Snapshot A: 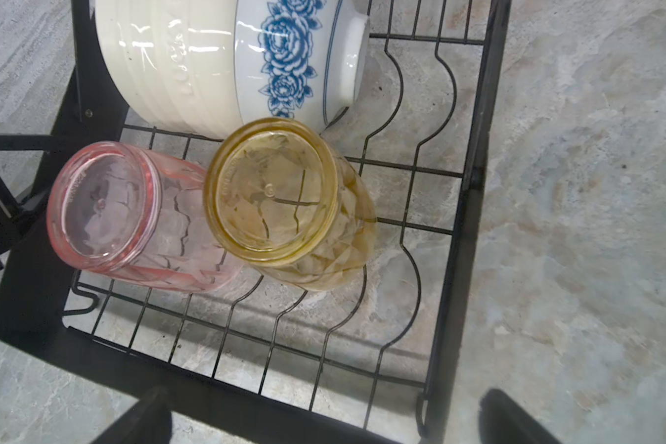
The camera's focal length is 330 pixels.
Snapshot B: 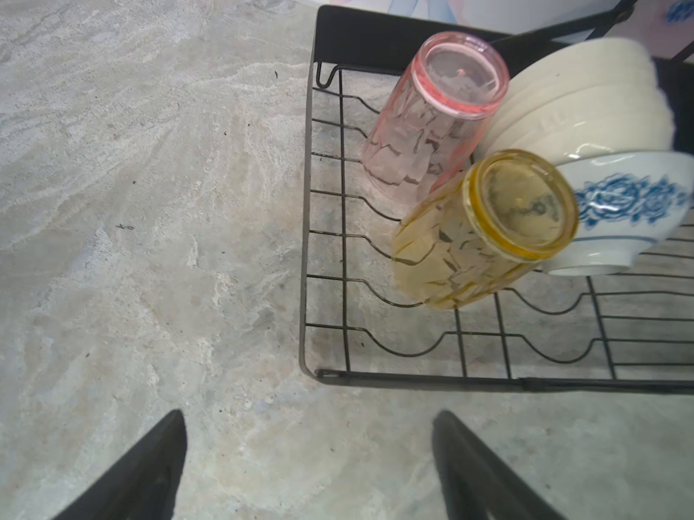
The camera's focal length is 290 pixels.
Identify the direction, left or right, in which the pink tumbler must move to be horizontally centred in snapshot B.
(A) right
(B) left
(B) left
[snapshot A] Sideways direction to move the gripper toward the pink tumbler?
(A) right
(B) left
(B) left
